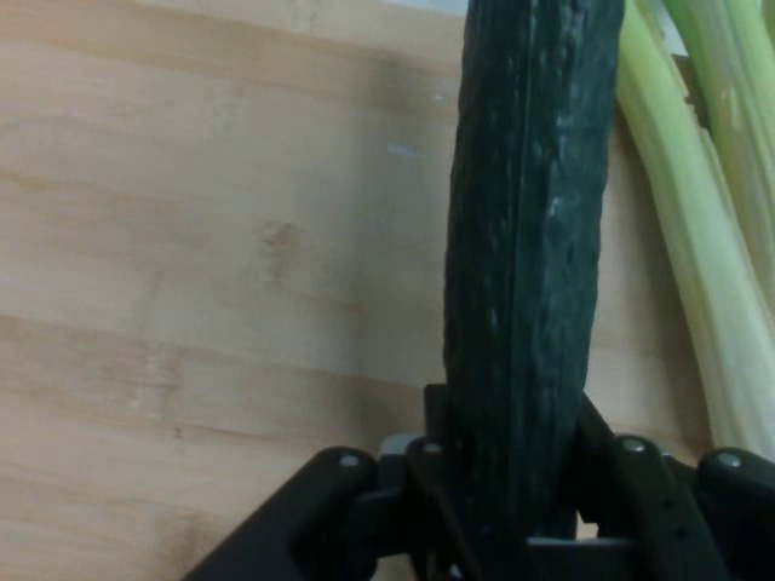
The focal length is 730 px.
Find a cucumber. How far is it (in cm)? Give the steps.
Pixel: (539, 59)
Opposite edges: (447, 255), (595, 269)
Span in pixels = sqrt((595 - 447)**2 + (269 - 255)**2) = 149 px
Physical span ~ 2.9 cm
Distance from the camera = focal length * physical span / span in pixels = 730 * 2.9 / 149 = 14.2 cm
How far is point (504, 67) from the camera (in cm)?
13.5
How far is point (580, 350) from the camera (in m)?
0.144
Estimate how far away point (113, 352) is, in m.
0.208
